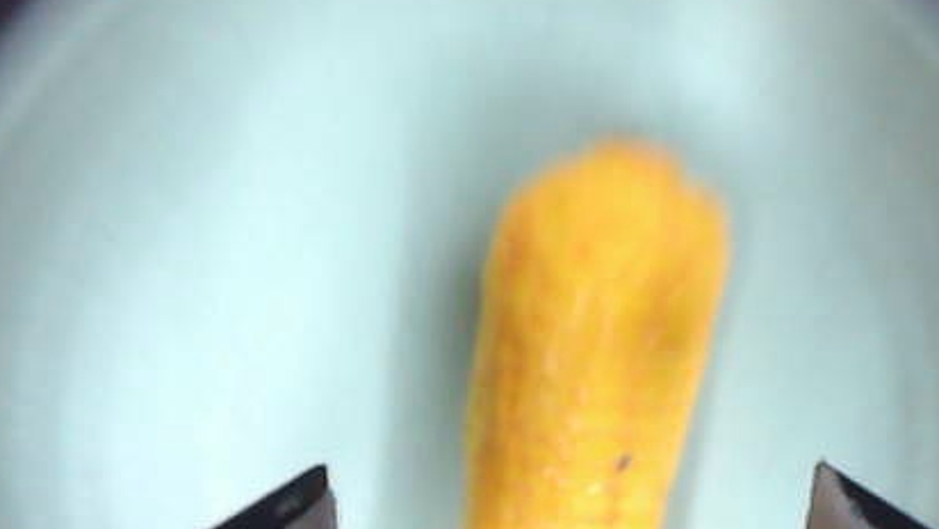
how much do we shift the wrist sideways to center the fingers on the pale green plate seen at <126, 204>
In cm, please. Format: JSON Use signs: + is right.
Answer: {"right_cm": -8}
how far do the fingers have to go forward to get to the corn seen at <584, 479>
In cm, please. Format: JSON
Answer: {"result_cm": 2}
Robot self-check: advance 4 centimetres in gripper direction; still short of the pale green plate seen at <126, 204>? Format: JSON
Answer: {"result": true}
